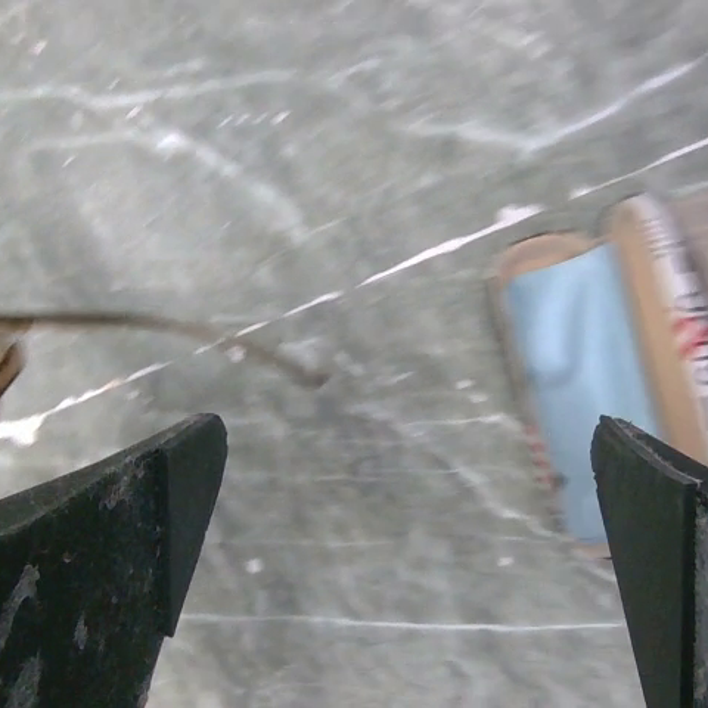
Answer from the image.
How far am I from the light-blue cloth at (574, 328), measured at the fingertips?

7.4 inches

